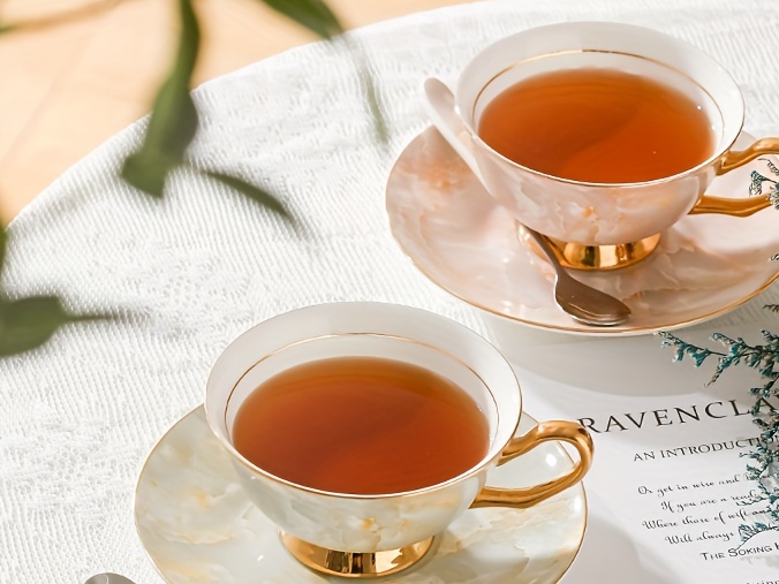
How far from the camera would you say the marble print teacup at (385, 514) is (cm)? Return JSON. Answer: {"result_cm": 57.0}
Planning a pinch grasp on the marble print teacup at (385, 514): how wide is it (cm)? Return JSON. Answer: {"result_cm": 8.8}
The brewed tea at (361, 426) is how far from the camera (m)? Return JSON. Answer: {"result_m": 0.618}
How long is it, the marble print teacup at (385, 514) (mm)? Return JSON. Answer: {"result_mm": 125}
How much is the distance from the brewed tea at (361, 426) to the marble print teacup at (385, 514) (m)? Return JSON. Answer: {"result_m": 0.055}
